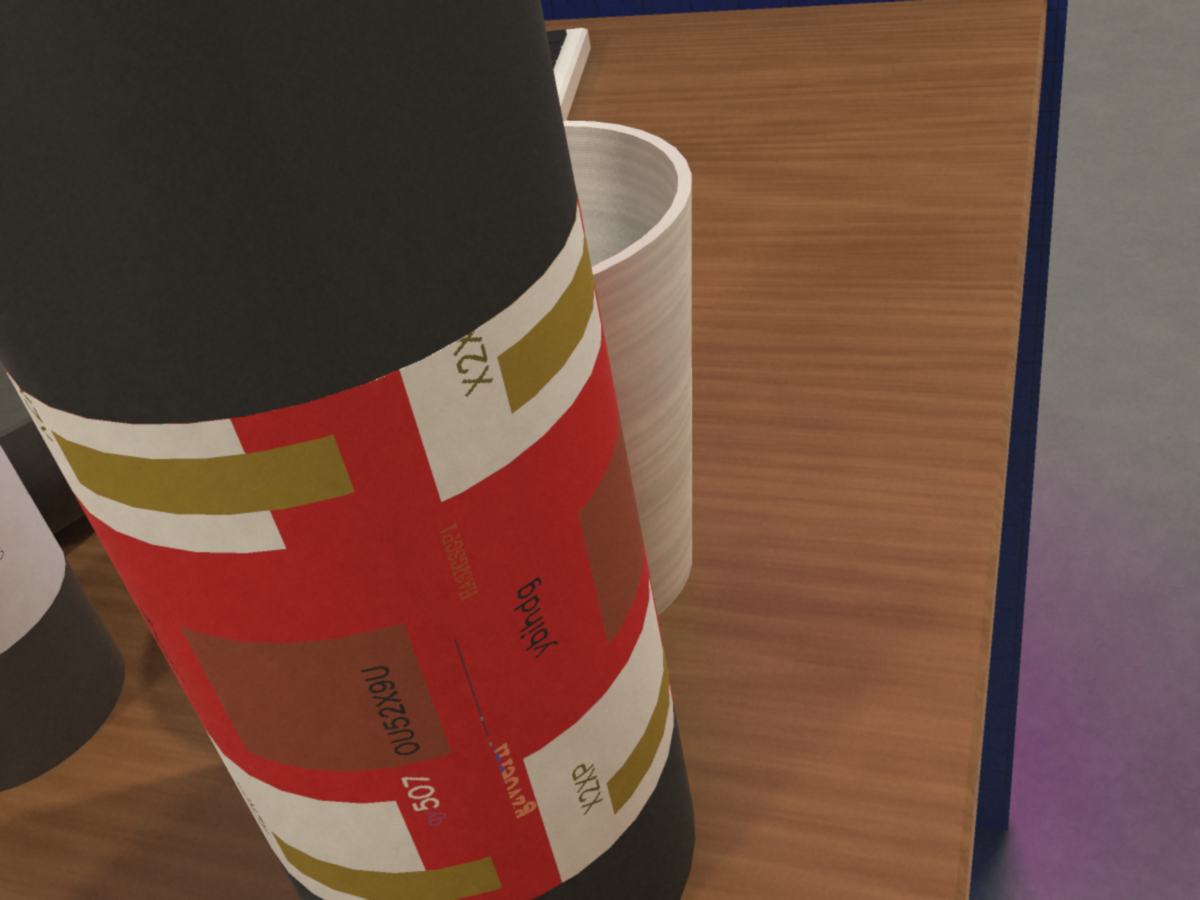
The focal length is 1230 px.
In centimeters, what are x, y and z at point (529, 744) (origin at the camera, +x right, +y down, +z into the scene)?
(-1.2, 4.8, 20.2)

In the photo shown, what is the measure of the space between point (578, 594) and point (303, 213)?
0.08 metres

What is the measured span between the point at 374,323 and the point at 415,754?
0.08 m

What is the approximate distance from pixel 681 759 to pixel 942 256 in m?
0.25

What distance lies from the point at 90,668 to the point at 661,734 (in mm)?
171

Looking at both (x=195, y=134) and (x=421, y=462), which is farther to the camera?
(x=421, y=462)

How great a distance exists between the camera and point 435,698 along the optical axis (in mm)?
188

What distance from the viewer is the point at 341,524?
0.541 ft

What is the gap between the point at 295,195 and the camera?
0.452ft

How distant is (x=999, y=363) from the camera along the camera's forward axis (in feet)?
1.28

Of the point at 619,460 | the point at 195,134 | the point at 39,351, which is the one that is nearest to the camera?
the point at 195,134

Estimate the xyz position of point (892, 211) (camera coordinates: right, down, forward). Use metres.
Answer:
(0.113, -0.092, 0.478)

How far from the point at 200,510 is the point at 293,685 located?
0.04m

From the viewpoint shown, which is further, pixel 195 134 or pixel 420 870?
pixel 420 870

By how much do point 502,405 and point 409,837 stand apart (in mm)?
83

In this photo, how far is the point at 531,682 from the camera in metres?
0.20

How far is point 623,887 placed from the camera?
9.40 inches

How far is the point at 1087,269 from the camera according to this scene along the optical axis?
1.71 m

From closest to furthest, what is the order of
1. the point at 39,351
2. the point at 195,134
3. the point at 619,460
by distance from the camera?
1. the point at 195,134
2. the point at 39,351
3. the point at 619,460

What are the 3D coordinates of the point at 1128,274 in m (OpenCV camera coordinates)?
(0.723, -0.240, 1.685)

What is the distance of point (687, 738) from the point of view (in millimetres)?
296

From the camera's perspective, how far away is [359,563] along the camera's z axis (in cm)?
16.9

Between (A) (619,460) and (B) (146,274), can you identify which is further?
(A) (619,460)
